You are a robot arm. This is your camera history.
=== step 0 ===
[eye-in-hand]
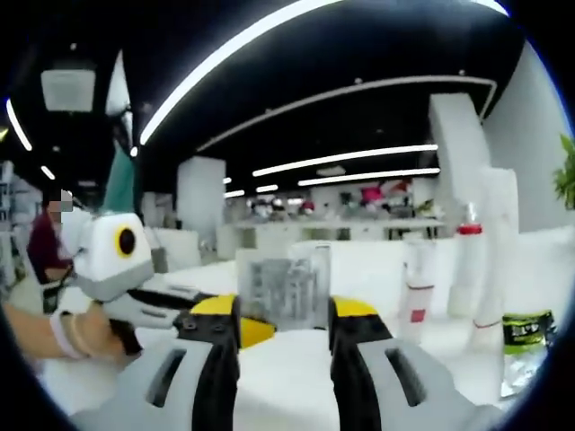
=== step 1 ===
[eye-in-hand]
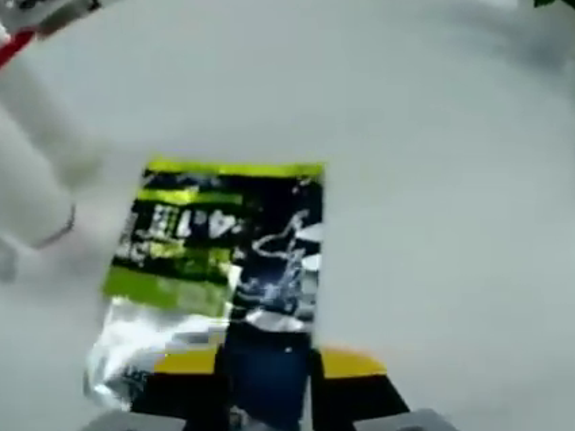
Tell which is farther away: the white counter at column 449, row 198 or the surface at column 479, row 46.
the surface at column 479, row 46
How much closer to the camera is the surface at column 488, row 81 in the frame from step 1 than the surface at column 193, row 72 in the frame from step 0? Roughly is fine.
4 feet
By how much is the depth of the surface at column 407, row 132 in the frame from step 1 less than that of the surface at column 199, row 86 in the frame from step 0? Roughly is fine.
7 feet
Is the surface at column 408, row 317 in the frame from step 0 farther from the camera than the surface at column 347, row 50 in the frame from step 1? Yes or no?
no
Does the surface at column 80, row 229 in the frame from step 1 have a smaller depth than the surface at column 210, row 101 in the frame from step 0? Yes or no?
yes
